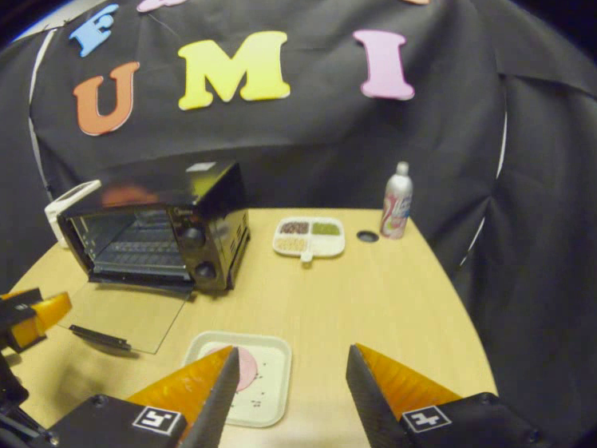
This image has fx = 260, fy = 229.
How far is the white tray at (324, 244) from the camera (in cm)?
57.1
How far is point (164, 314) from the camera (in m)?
0.395
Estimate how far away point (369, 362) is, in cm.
11.6
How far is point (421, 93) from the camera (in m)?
0.507
